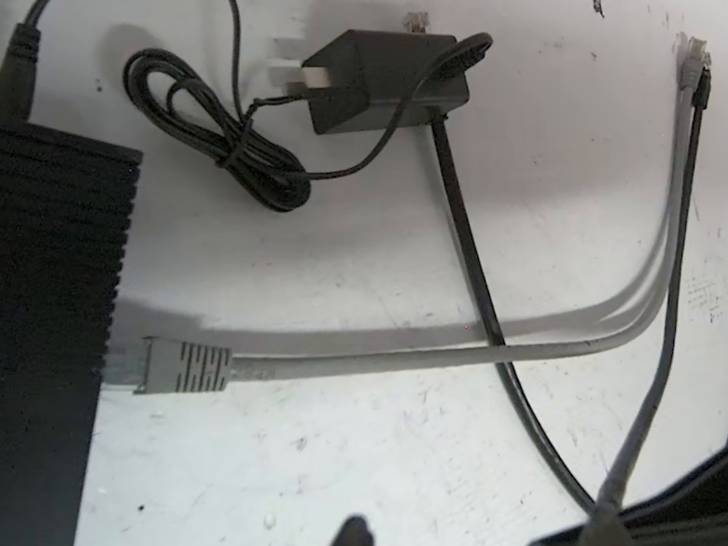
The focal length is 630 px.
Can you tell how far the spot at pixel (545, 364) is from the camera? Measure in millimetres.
about 287 mm

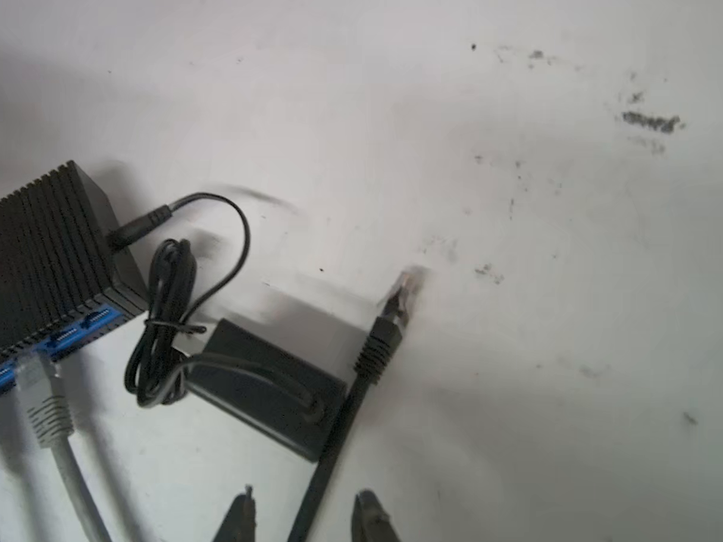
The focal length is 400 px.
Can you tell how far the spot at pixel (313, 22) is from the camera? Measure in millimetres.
about 237 mm

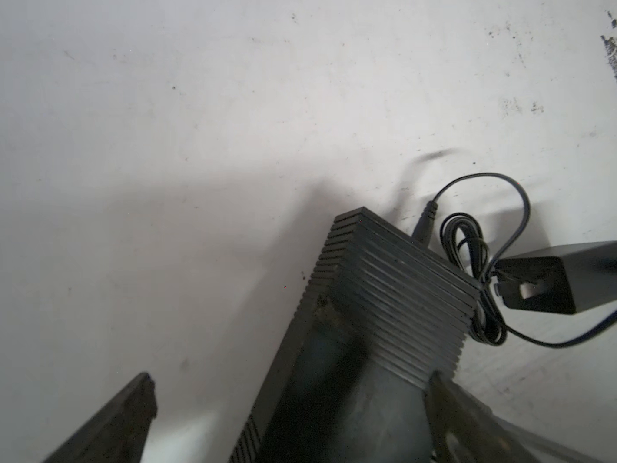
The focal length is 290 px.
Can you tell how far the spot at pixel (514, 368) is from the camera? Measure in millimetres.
about 171 mm

